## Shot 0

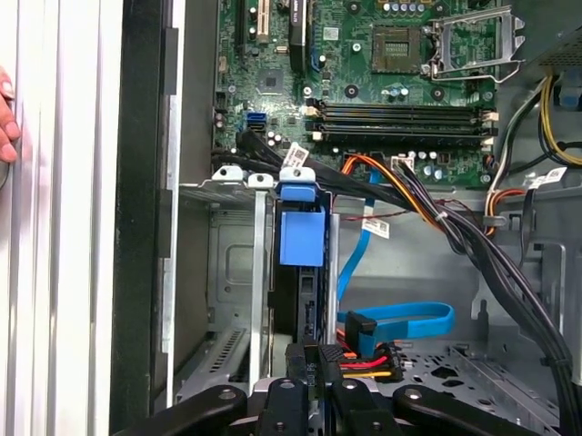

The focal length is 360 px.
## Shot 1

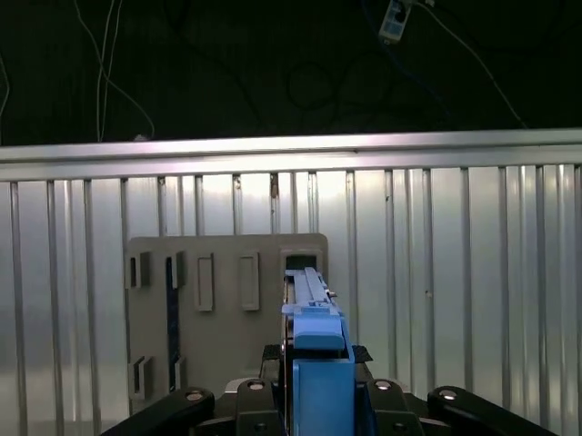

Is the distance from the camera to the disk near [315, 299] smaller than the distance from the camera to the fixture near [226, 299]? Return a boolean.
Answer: true
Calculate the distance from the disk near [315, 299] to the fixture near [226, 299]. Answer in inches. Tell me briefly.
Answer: Roughly 8.7 inches.
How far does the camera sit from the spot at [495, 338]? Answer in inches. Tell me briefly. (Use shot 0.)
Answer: Depth: 12.1 inches.
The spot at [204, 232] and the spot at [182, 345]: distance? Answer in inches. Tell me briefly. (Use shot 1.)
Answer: Looks like 4.7 inches.
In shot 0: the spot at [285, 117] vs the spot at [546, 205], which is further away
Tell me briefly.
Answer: The spot at [285, 117], by depth.
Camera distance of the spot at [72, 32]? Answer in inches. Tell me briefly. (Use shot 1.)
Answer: Roughly 48.3 inches from the viewpoint.
